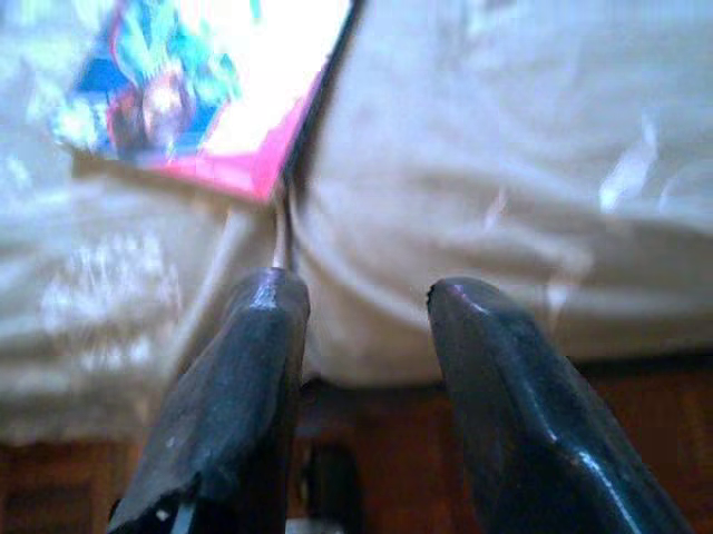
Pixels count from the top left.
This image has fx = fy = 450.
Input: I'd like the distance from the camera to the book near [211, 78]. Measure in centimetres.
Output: 27.4 cm.
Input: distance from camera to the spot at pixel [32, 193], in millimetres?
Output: 280 mm.
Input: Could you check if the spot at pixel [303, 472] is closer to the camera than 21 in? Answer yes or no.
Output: No.
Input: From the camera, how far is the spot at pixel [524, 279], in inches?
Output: 10.4 in.
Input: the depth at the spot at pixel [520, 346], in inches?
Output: 2.6 in.
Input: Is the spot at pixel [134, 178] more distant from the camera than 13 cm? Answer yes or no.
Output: Yes.
